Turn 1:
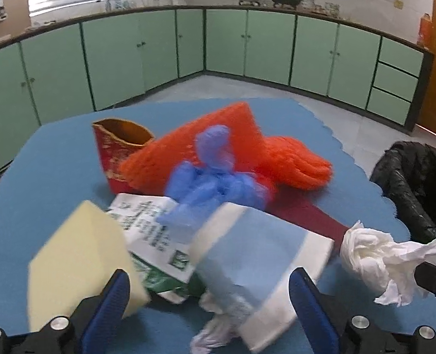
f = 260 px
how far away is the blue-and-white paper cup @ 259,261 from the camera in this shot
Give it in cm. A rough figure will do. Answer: 14
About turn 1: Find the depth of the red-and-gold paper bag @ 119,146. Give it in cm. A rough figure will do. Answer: 24
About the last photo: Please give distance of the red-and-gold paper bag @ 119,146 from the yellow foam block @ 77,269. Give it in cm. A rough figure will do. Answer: 15
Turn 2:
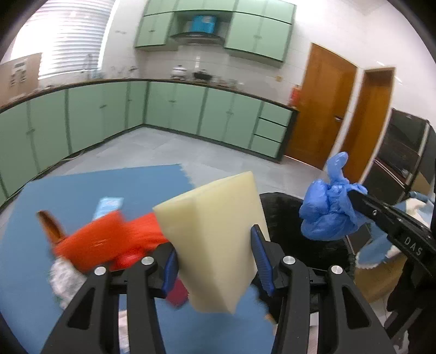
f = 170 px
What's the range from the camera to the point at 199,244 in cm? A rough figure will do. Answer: 8
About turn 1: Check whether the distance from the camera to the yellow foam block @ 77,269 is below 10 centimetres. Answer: No.
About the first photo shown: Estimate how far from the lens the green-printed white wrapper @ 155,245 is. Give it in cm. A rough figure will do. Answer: 18
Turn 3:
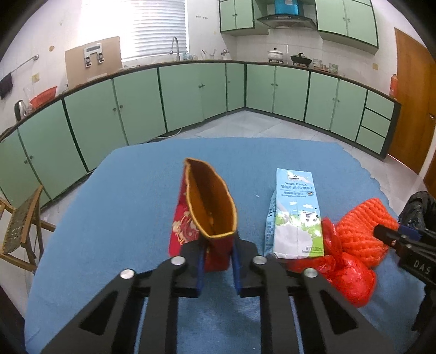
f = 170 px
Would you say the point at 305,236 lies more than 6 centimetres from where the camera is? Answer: Yes.
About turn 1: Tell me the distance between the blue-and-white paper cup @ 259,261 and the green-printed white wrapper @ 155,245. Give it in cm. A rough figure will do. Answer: 8
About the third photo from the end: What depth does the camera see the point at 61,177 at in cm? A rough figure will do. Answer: 30
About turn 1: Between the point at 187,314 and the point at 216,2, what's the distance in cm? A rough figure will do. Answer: 311
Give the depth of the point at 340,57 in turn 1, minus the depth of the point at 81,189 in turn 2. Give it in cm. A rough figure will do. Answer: 139
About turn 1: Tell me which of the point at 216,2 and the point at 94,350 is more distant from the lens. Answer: point at 216,2
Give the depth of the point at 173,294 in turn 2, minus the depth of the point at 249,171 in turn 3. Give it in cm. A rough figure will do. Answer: -6
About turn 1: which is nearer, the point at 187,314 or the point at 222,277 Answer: point at 222,277
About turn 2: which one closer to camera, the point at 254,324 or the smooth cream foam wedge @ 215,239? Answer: smooth cream foam wedge @ 215,239
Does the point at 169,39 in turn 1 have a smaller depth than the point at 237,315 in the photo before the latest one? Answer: No.
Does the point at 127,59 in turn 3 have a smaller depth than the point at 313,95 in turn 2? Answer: Yes.
